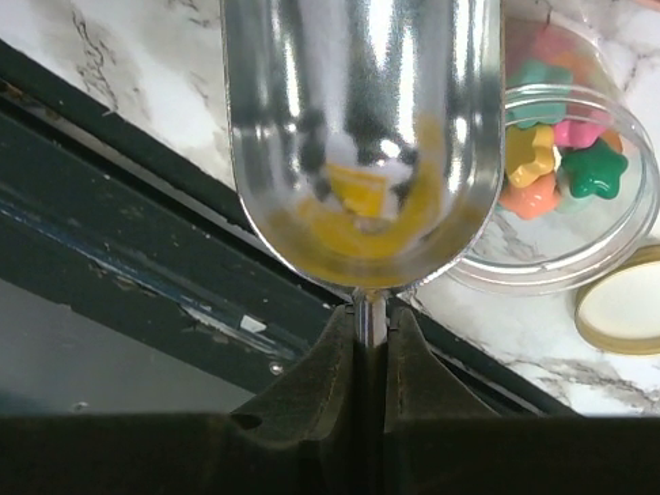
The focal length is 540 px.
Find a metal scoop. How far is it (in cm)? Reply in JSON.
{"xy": [361, 21], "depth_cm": 11.0}
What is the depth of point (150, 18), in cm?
20.3
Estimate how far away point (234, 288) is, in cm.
32.0
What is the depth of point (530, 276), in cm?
28.3
